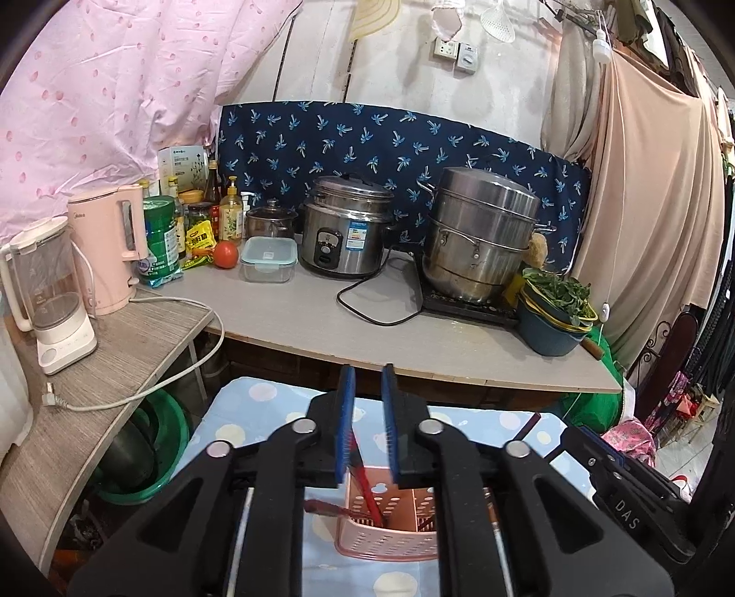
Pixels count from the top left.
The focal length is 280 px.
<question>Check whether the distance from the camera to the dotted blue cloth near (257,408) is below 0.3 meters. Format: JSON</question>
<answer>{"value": false}</answer>
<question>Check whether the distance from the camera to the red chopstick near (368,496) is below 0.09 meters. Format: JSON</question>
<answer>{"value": false}</answer>
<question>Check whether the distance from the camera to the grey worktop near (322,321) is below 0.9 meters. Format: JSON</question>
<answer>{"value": true}</answer>
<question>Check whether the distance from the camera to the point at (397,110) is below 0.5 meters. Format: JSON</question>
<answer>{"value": false}</answer>
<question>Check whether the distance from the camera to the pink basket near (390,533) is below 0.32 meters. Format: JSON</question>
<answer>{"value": true}</answer>
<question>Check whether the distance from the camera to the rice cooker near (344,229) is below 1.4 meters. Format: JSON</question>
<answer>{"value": true}</answer>
